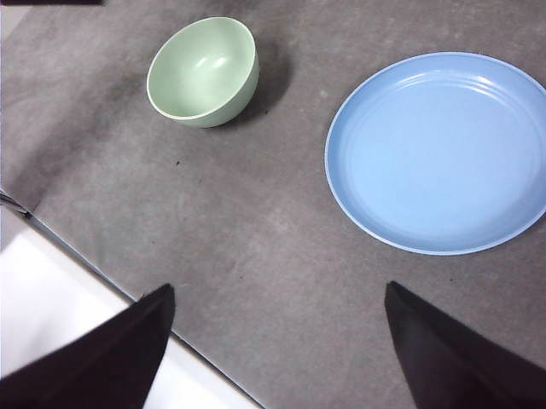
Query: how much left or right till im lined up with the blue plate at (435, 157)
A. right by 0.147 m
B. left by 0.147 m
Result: A. right by 0.147 m
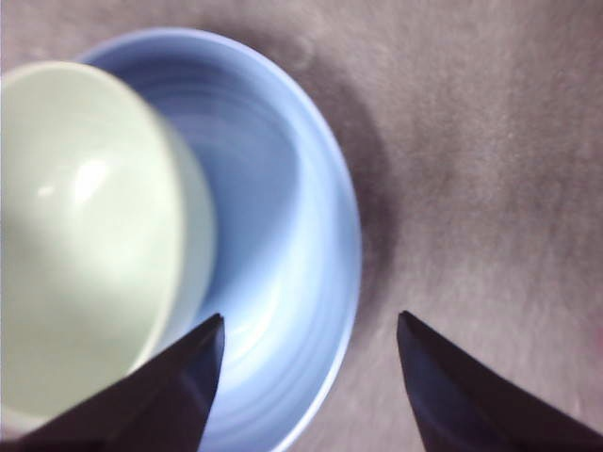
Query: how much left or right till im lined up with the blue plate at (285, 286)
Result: Left by 0.011 m
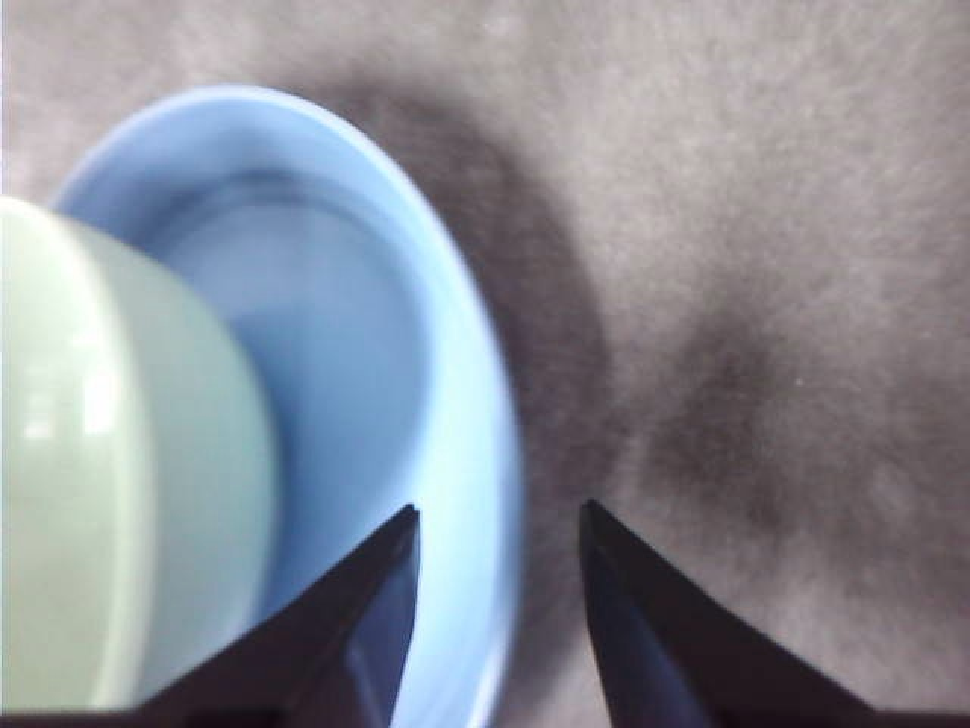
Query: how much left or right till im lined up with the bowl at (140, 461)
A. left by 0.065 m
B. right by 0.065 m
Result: A. left by 0.065 m
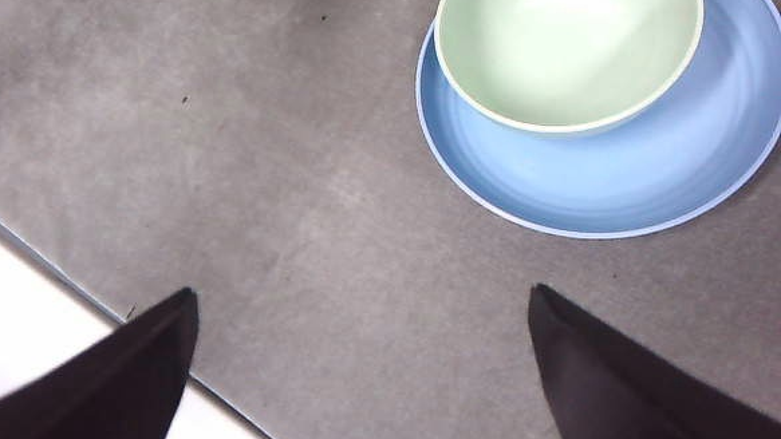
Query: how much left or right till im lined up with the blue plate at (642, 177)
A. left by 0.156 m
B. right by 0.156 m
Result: B. right by 0.156 m
